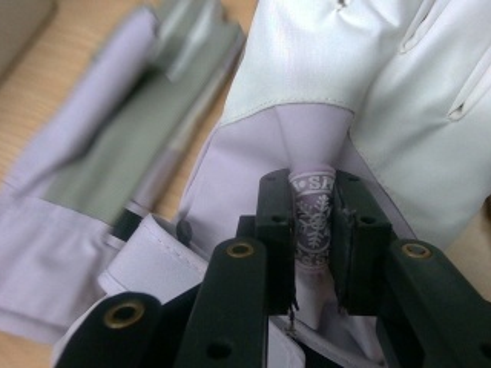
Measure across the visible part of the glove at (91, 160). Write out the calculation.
Physical size ≈ 8.2 cm
Opposite edges: (46, 124), (149, 207)
Apparent size = sqrt((149 - 46)^2 + (207 - 124)^2) = 132 px
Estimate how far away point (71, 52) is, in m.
0.294
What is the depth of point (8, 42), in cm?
29.9
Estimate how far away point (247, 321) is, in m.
0.051
